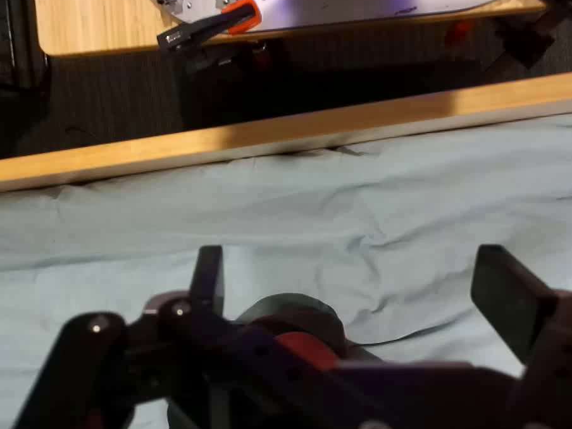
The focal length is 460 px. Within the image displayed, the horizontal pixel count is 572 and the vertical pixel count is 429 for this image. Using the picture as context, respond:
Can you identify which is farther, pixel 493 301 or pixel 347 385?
pixel 493 301

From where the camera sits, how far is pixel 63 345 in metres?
0.099

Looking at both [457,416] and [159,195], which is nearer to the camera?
[457,416]

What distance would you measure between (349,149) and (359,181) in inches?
1.46

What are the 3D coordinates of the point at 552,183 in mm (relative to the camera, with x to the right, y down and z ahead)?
(274, -31, 492)

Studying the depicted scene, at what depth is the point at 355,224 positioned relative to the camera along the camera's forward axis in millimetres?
524

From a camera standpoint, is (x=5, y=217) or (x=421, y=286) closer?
(x=421, y=286)

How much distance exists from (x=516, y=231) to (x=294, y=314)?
25.1 centimetres

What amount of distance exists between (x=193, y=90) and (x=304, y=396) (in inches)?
51.95

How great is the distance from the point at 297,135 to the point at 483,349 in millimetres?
306

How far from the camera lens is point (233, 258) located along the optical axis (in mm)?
548

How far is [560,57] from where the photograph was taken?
4.073ft

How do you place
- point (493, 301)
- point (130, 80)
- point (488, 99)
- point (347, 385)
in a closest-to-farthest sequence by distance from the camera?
point (347, 385) → point (493, 301) → point (488, 99) → point (130, 80)

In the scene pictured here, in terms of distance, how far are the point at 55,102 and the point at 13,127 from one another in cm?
16.1

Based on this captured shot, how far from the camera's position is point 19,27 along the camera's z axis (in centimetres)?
136.3

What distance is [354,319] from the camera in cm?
53.3

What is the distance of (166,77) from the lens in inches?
52.08

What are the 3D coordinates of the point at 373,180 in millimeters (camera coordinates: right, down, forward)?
(96, -38, 514)

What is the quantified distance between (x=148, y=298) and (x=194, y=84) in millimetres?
887

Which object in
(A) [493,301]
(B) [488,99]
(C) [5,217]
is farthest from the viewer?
(C) [5,217]

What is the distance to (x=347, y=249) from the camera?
0.528 metres

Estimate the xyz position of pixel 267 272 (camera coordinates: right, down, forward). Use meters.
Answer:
(-0.021, 0.068, 0.543)

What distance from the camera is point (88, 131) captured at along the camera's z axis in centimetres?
137.3
